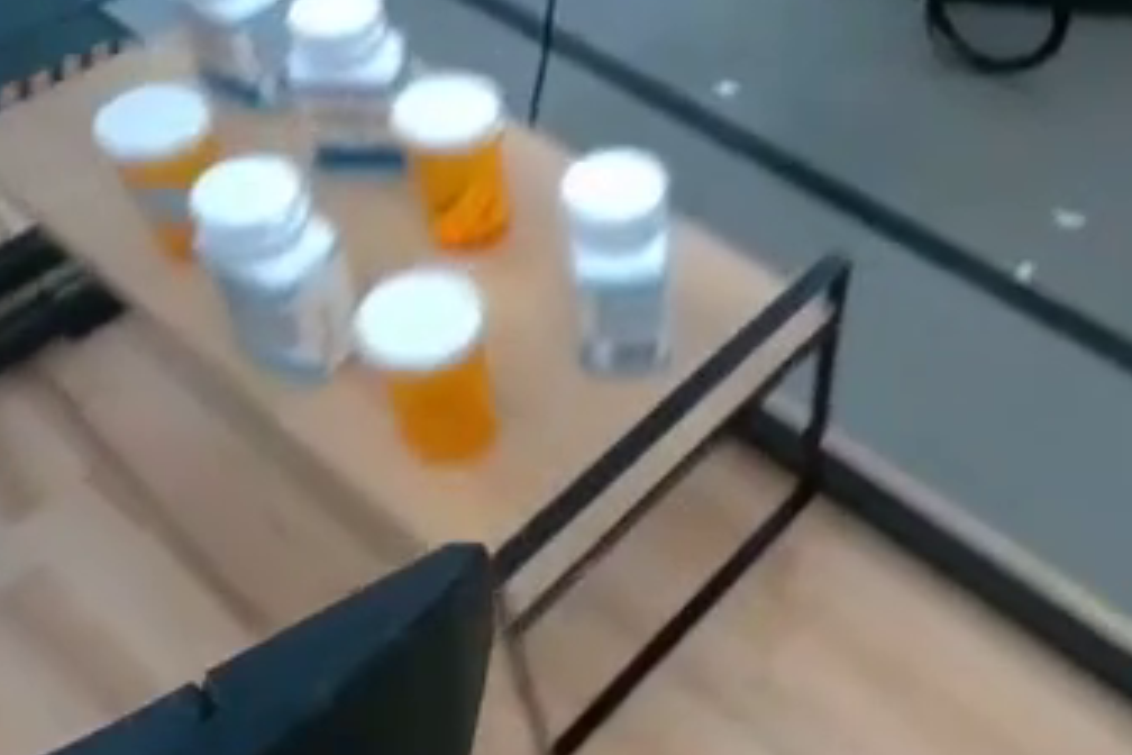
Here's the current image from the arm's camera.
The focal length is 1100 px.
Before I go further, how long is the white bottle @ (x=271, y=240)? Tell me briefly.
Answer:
Looks like 9.2cm.
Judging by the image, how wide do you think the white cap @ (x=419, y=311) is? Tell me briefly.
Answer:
My estimate is 4.5cm.
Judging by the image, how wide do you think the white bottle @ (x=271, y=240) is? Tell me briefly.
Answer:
4.7cm wide.
